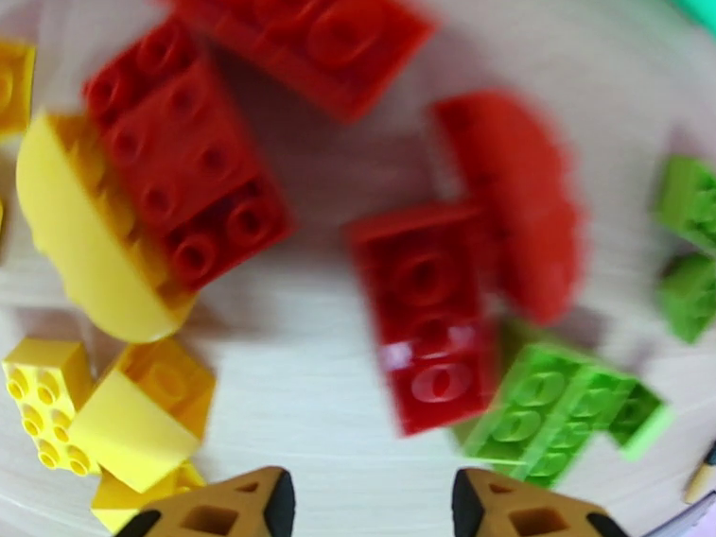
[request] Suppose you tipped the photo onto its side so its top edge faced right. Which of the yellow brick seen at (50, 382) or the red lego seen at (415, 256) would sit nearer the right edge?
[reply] the red lego
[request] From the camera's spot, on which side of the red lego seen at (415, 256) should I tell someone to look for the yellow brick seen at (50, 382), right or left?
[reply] left
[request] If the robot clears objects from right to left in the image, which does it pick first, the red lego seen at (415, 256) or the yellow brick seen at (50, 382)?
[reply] the red lego
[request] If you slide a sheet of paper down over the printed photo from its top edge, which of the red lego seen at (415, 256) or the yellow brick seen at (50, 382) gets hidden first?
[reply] the red lego
